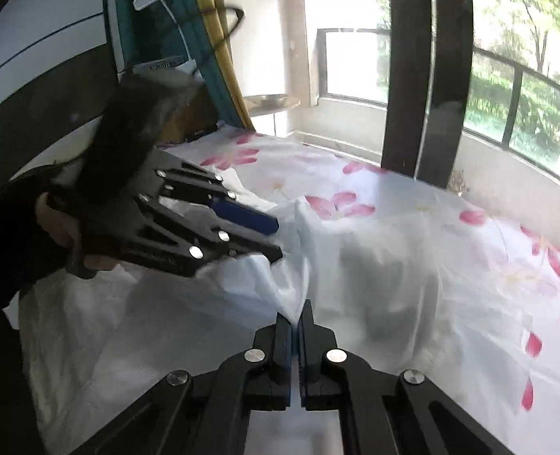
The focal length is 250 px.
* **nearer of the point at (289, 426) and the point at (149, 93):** the point at (149, 93)
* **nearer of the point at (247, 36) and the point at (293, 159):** the point at (293, 159)
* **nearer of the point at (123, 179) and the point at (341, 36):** the point at (123, 179)
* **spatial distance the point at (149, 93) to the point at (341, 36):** 199.7 cm
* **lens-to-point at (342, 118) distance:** 175.4 cm
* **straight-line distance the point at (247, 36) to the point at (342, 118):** 94.8 cm
